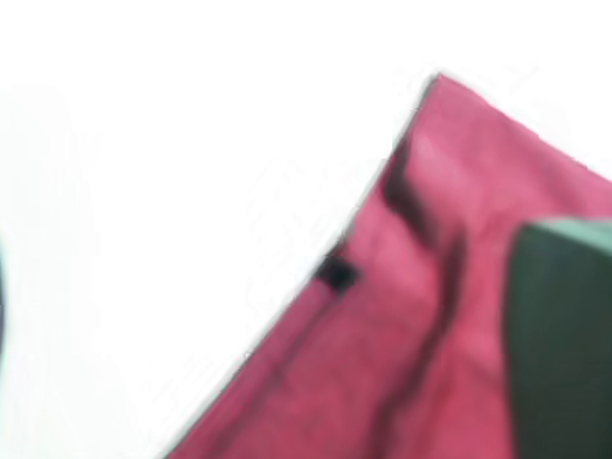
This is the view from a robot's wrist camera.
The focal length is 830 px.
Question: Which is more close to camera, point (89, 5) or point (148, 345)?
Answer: point (148, 345)

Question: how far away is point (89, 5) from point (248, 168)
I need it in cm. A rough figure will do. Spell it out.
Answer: eight centimetres

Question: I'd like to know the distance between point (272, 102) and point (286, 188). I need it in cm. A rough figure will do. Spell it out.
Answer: three centimetres

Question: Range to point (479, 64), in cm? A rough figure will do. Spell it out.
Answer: thirty-four centimetres

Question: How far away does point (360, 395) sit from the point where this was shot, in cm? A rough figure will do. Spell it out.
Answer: twenty-seven centimetres

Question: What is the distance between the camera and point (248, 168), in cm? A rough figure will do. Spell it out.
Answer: twenty-nine centimetres

